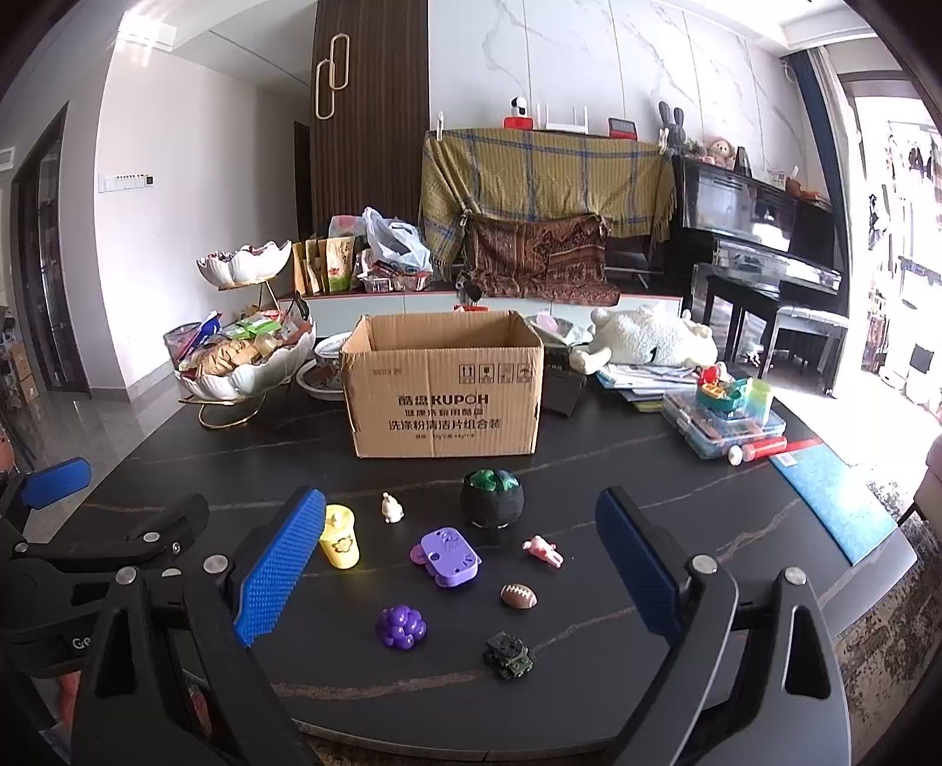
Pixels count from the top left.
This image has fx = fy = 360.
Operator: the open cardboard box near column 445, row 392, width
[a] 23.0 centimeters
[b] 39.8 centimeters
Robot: [a] 23.0 centimeters
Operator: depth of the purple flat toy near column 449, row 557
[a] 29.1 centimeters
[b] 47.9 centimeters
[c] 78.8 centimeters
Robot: [a] 29.1 centimeters
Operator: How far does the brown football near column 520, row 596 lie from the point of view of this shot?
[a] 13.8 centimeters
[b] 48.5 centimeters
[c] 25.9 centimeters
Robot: [c] 25.9 centimeters
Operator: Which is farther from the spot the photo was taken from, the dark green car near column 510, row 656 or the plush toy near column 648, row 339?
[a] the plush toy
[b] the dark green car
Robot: [a] the plush toy
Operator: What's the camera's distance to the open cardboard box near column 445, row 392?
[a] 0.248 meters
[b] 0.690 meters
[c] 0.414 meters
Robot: [c] 0.414 meters
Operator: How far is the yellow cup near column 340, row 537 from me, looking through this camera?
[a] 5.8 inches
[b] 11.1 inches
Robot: [b] 11.1 inches
